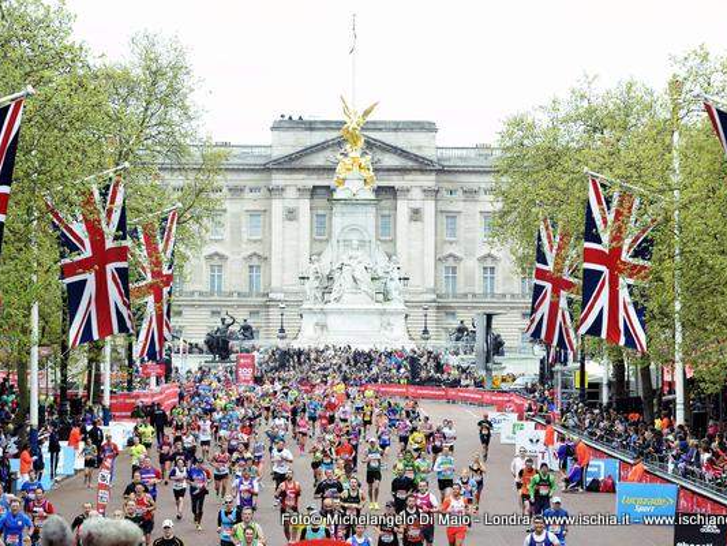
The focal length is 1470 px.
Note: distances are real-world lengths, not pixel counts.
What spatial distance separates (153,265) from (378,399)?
18165 millimetres

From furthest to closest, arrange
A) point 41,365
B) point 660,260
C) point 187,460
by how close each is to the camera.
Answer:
point 41,365, point 660,260, point 187,460

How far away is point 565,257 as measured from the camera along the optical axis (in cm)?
4316

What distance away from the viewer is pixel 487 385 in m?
69.9

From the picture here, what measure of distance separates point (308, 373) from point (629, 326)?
146 ft

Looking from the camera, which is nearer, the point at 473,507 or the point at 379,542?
the point at 379,542

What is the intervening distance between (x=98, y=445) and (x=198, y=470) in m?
10.3

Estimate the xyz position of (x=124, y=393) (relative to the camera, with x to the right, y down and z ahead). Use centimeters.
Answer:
(-773, 391, 4760)

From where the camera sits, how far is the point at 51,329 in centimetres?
4463

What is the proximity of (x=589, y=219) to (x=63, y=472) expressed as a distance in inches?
571

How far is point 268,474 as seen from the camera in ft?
128

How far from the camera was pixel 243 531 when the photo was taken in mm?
20523

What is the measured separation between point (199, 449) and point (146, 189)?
11.9 meters

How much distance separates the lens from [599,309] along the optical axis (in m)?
33.1

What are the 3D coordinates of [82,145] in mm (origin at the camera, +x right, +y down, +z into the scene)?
(-6436, -2921, 33683)

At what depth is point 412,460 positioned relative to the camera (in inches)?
1099

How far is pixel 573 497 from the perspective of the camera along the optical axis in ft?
107

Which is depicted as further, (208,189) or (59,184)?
(208,189)

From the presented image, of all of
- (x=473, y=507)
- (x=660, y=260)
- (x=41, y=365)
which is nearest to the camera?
(x=473, y=507)

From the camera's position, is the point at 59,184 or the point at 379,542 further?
the point at 59,184

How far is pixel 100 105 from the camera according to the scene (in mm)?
35496

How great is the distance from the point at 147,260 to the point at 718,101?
23269 millimetres

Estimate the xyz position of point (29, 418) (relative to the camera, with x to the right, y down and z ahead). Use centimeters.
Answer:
(-913, 397, 4019)
